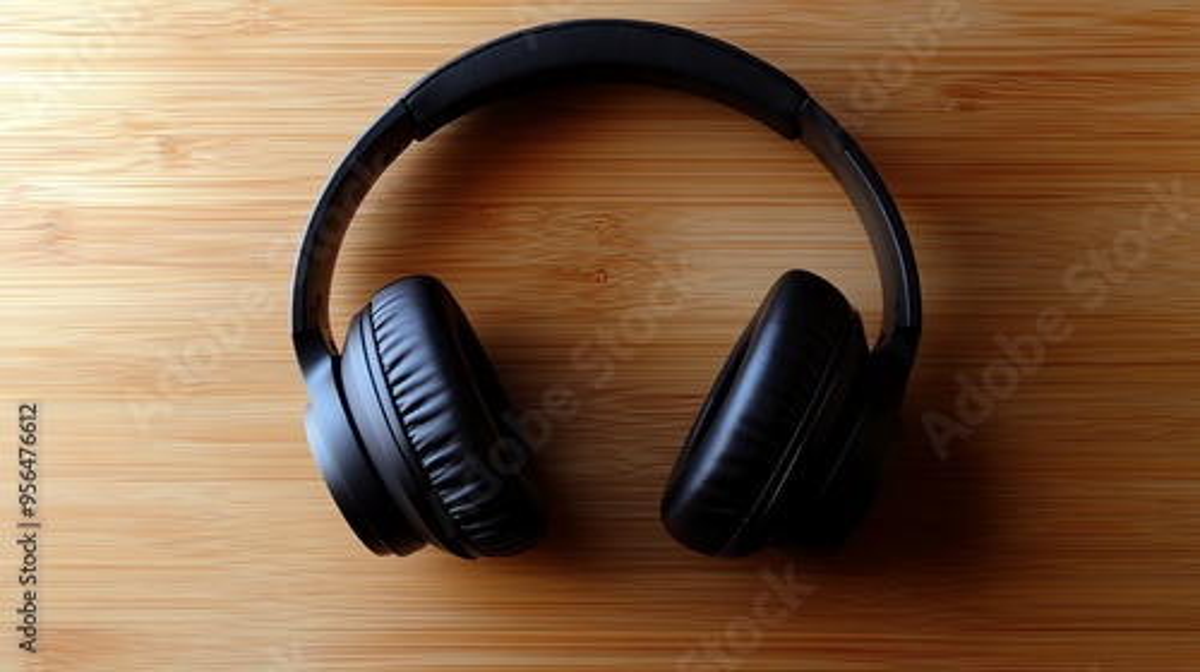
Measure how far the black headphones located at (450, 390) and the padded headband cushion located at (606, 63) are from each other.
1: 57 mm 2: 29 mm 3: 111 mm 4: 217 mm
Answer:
3
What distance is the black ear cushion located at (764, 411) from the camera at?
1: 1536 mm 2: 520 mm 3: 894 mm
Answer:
2
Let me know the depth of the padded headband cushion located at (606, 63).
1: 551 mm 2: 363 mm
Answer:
1
